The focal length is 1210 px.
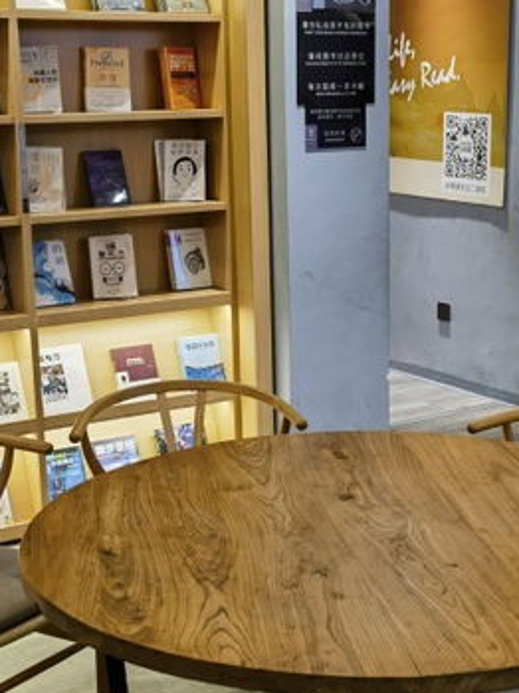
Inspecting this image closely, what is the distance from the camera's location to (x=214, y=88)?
4.25m

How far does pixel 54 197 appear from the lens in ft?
13.5

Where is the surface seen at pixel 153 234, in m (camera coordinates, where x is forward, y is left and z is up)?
(4.41, 0.38, 0.40)

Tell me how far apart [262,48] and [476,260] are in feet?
6.84

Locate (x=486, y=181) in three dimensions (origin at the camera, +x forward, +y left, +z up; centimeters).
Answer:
(563, -106, 77)

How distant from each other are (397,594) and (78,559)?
1.80 feet

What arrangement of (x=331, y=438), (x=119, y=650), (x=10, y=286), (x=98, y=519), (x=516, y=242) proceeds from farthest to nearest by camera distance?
(x=516, y=242) → (x=10, y=286) → (x=331, y=438) → (x=98, y=519) → (x=119, y=650)

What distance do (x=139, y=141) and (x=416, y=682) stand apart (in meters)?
2.99

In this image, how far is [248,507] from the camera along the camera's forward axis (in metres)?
2.33

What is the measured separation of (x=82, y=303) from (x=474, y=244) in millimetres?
2326

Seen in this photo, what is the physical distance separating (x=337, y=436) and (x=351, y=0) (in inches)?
76.9

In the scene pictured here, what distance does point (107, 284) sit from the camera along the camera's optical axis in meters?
4.27

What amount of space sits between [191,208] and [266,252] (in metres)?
0.30

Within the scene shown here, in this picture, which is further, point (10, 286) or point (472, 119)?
point (472, 119)

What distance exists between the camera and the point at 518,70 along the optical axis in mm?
5390

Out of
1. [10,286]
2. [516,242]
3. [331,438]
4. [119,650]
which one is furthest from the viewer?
[516,242]

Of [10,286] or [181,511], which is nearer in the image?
[181,511]

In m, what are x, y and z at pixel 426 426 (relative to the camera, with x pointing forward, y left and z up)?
(5.38, -0.75, -0.36)

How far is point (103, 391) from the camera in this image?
4378 millimetres

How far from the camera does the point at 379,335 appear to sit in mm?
4420

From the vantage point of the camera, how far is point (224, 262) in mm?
4344

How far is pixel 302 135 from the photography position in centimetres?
414

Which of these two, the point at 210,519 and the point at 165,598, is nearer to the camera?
the point at 165,598
